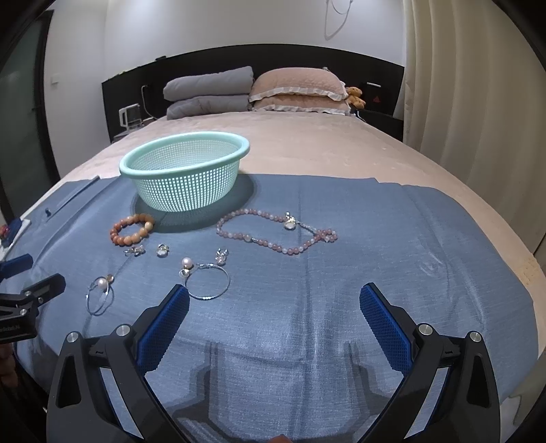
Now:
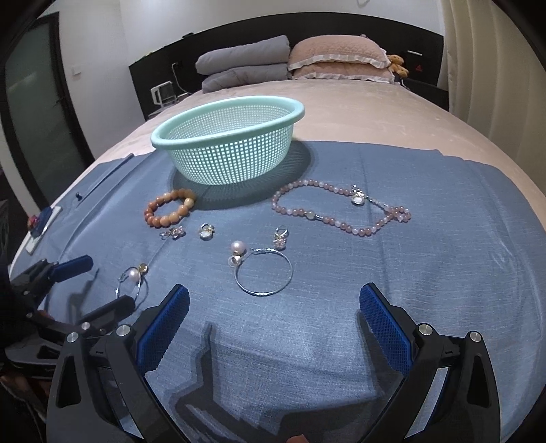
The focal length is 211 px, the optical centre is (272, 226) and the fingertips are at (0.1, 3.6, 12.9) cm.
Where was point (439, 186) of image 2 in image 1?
[370, 209]
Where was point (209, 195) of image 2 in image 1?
[165, 220]
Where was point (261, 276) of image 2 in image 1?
[205, 285]
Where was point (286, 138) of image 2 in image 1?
[232, 172]
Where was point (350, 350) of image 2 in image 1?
[277, 341]
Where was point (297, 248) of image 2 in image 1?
[235, 264]
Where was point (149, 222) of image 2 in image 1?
[114, 241]
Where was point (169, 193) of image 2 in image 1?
[131, 217]
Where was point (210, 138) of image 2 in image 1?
[169, 172]
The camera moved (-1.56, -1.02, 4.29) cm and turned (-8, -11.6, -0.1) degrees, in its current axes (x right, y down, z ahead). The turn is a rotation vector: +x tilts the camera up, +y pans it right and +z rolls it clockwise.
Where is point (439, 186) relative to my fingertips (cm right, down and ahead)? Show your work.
In image 1: (370, 209)
Lens distortion: too large to triangulate
Depth by eye: about 20.0 cm
Right of the camera: about 21.0 cm
Down from the camera: about -5.1 cm
From the fingertips = (right, down, depth) - fingertips = (21.0, -5.1, 20.0) - (0.1, 3.6, 12.9) = (20.9, -8.7, 7.1) cm
Is that point where the fingertips would close? no
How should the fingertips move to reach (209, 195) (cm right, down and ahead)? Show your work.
In image 1: (165, 220)
Lens distortion: small
Without the rotation = (165, 220) rotated by (8, 11.6, 0.1) degrees = (213, 192)
Parallax in x = 213 - 209 = 4 px, too small to triangulate
Depth by eye: about 24.5 cm
Right of the camera: about -7.7 cm
Down from the camera: about -3.8 cm
From the fingertips = (right, down, depth) - fingertips = (-7.7, -3.8, 24.5) - (0.1, 3.6, 12.9) = (-7.8, -7.4, 11.6) cm
Is that point where the fingertips would close? no
